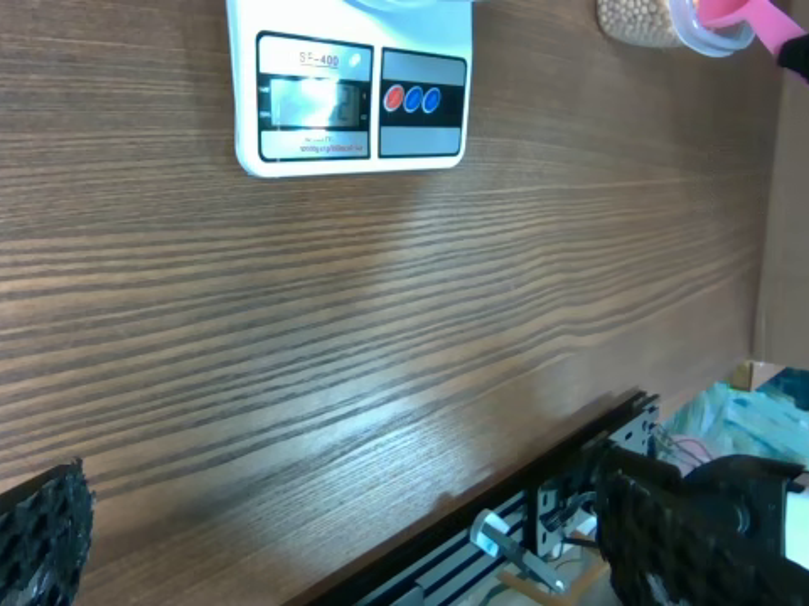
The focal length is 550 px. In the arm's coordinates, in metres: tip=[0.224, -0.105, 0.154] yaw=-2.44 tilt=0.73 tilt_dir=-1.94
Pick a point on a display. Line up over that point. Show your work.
Display: pixel (316, 103)
Going straight down, the gripper lands at: (102, 338)
Error right in the picture ~ 0.095 m
Error up in the picture ~ 0.105 m
Picture right, in the arm's axes = (cos(yaw), sin(yaw)) = (cos(-2.44), sin(-2.44)) = (-0.764, -0.645)
Picture up, in the arm's axes = (-sin(yaw), cos(yaw)) = (0.645, -0.764)
Move = error right * picture right + error up * picture up = 0.095 * (-0.764, -0.645) + 0.105 * (0.645, -0.764) = (-0.005, -0.141) m
New position = tip + move = (0.224, -0.105) + (-0.005, -0.141) = (0.219, -0.246) m
Distance to move = sqrt((-0.005)**2 + (-0.141)**2) = 0.141 m
Lined up to begin with (within 0.02 m)? 0.141 >= 0.02, so no
